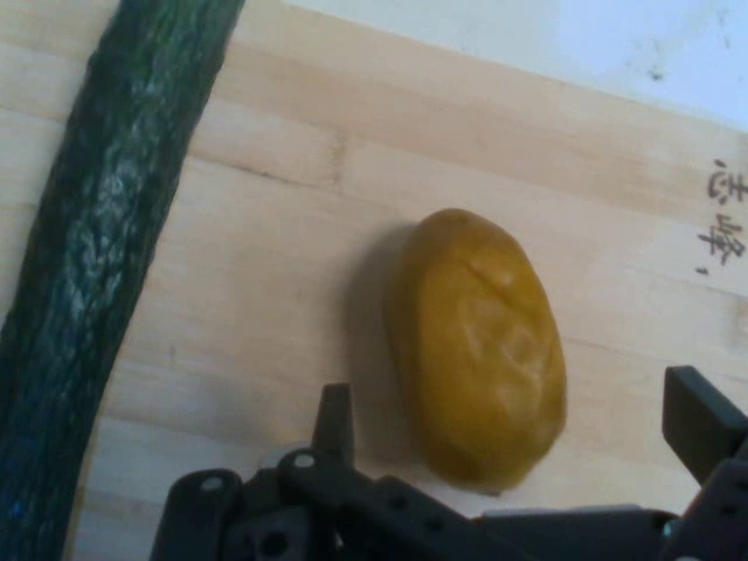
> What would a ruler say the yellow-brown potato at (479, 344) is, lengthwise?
I make the yellow-brown potato at (479, 344) about 8.5 cm.
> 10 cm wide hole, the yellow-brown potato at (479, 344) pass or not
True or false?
True.
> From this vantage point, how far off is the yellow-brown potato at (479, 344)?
Looks like 19.4 cm.
